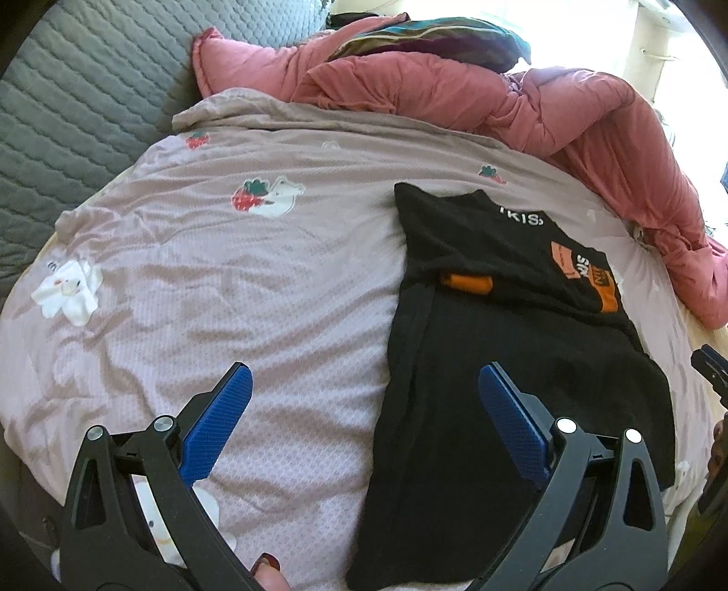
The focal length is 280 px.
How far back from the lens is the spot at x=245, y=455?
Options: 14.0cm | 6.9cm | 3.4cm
14.0cm
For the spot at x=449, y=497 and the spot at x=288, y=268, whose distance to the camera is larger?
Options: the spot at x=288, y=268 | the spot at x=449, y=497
the spot at x=288, y=268
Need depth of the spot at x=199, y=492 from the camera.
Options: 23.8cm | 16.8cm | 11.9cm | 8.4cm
11.9cm
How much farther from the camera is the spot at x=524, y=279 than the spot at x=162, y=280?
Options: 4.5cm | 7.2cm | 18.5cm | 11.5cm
4.5cm
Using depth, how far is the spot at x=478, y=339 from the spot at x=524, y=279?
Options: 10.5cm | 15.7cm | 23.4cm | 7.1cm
10.5cm
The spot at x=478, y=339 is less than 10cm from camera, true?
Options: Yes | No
No
